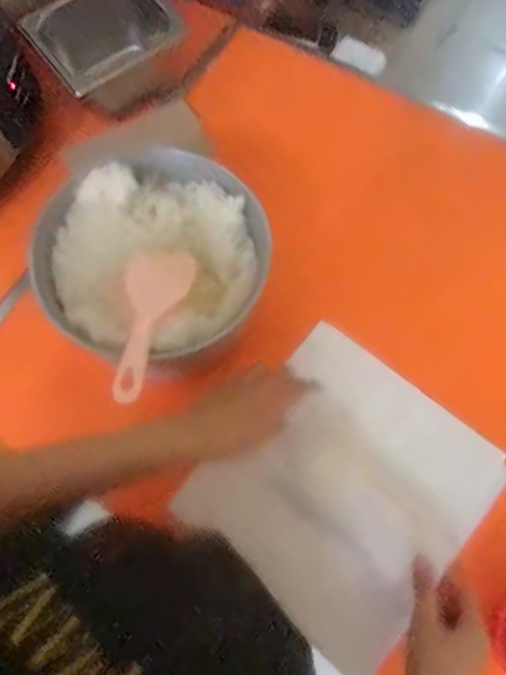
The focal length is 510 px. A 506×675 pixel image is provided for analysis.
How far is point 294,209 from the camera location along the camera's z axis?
32.25 inches

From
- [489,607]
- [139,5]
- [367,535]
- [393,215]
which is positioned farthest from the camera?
[393,215]

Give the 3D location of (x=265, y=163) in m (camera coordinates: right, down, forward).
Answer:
(0.020, -0.270, 0.788)

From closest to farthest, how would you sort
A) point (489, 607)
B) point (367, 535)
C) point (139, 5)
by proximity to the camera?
1. point (489, 607)
2. point (367, 535)
3. point (139, 5)

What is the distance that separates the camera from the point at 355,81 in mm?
745

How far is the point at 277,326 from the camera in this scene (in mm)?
856

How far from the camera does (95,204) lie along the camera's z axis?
1.747 ft

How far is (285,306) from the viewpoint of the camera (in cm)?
85.1

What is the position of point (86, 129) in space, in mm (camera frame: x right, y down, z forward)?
(-233, -290, 706)

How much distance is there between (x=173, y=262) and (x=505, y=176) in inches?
20.96

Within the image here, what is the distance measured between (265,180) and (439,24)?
165.6 cm

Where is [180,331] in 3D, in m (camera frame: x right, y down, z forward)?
(-0.068, -0.005, 0.476)

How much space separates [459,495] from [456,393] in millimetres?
271

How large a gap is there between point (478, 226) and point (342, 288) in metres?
0.226

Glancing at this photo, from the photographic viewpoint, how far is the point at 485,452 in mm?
544

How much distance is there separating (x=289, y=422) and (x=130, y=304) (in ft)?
0.750

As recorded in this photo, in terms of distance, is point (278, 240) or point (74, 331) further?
point (278, 240)

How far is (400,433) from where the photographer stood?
0.568m

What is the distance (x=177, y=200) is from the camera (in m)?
0.564

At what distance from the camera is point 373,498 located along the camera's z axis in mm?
563

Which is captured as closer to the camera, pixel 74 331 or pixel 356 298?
pixel 74 331

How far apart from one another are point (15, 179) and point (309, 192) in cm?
43.0

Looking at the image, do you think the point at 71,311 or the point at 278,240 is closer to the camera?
the point at 71,311
